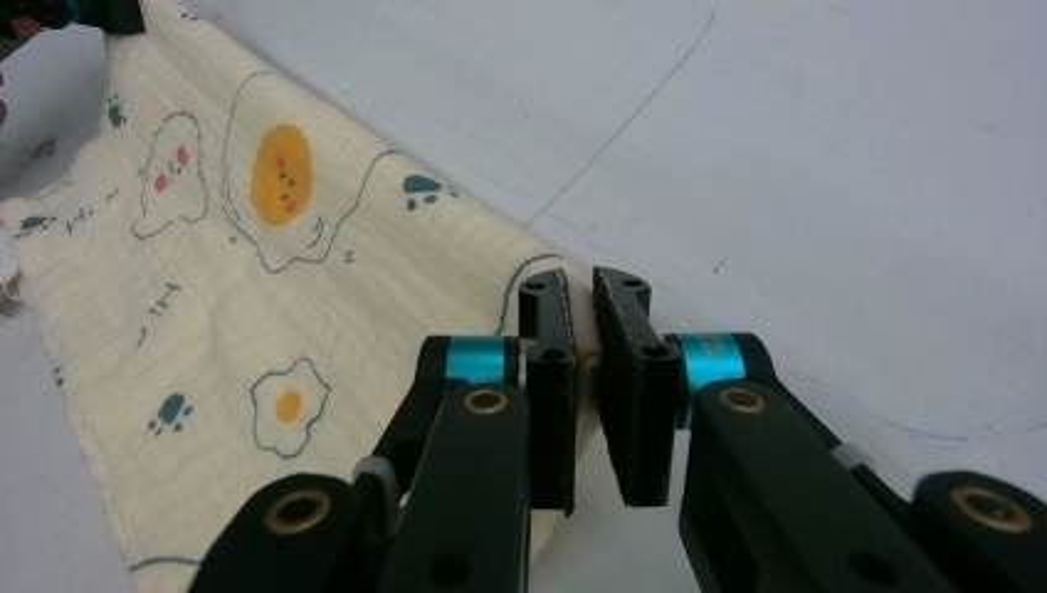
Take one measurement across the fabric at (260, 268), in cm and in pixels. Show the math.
True span ≈ 14.8 cm
Edge pixels: (106, 500), (357, 124)
Apparent span = √((357 − 106)² + (500 − 124)²) = 452 px
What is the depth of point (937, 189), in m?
0.132
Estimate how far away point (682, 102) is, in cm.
17.1
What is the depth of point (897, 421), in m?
0.112
